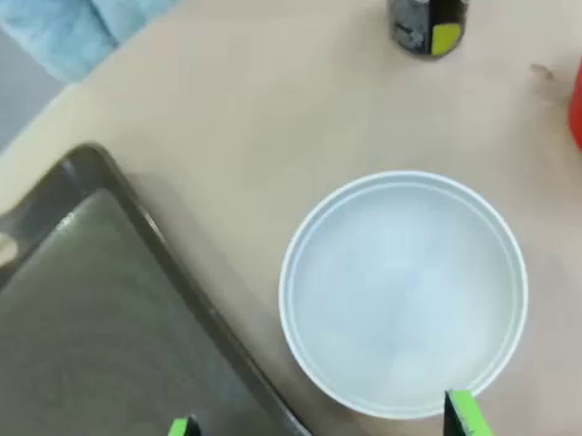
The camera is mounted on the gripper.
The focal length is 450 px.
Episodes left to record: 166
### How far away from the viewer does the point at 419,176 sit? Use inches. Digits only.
7.9

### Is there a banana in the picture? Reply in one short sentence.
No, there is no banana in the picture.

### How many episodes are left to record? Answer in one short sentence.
There are 166 episodes left to record.

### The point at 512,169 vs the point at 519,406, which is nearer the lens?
point at 519,406

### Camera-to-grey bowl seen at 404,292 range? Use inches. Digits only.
9.2

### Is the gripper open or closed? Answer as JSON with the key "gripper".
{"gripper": "open"}

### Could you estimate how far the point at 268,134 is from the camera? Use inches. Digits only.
10.9

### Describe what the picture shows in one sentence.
A round white dish or lid lies on a beige surface beside a dark tray, with light blue fabric, a dark cylindrical container and part of a red object near the edges and green gripper tips at the bottom.

